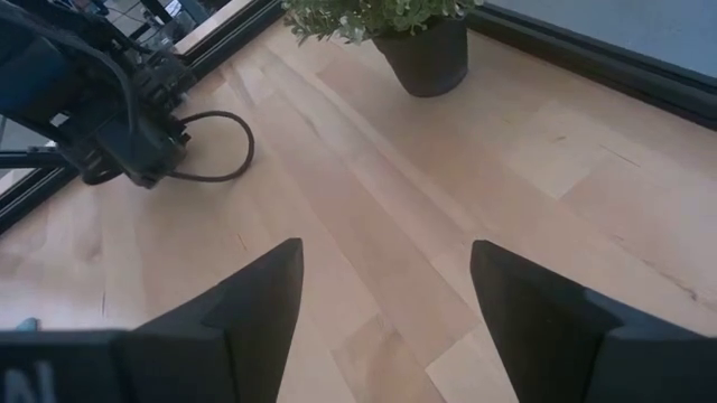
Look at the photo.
> Give me the depth of the spot at pixel (45, 293). Report lengths in metres. No need to be exact.
0.43 m.
> Tell me the distance between the spot at pixel (511, 80) and the spot at pixel (565, 292). Report lengths in metres. No need to be exact.
0.30 m.
> Depth order question: does the spot at pixel (475, 35) come after the spot at pixel (480, 373) going away from the camera?
Yep.
> camera to the spot at pixel (565, 292) distance pls
Report lengths in metres. No need to be exact.
0.07 m.
> What's the camera depth reading for the spot at pixel (511, 80)? Report lengths in metres. No need to be exact.
0.32 m.
